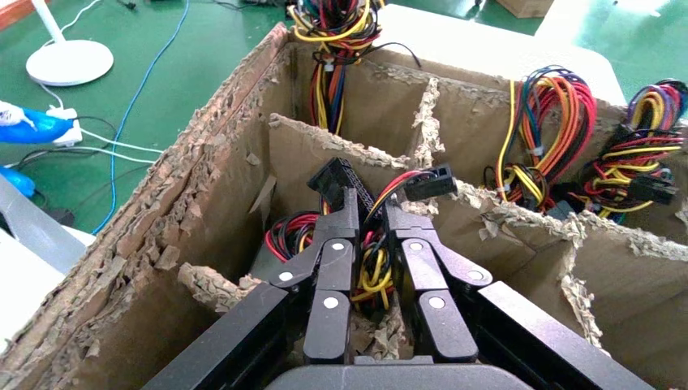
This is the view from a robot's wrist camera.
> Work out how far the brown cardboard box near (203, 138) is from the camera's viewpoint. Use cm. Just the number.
17.1
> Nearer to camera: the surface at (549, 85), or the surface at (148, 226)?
surface at (148, 226)
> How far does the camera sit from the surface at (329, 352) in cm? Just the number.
7.3
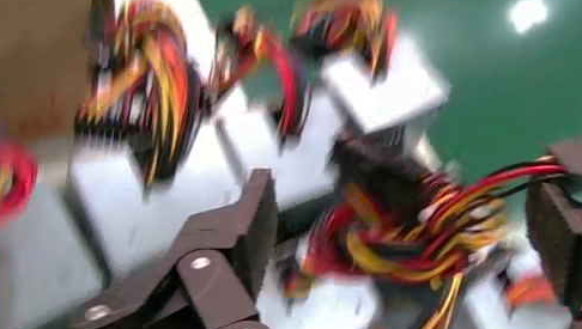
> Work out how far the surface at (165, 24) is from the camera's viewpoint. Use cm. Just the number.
32.4
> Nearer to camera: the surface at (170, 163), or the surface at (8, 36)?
surface at (170, 163)
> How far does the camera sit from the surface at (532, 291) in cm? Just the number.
33.3
